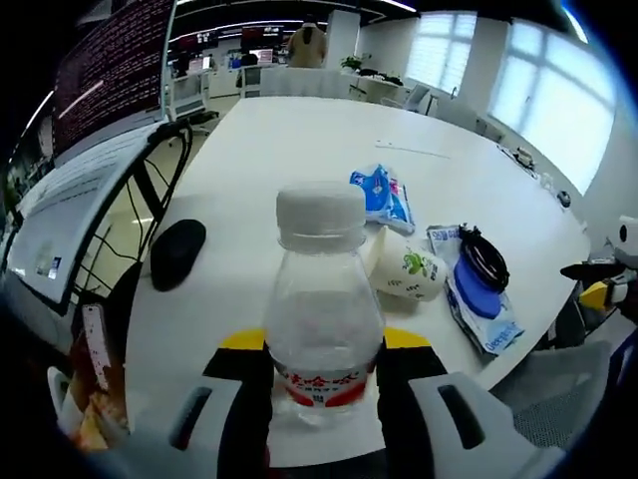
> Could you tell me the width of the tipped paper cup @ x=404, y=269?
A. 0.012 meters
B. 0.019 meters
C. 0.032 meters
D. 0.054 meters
D.
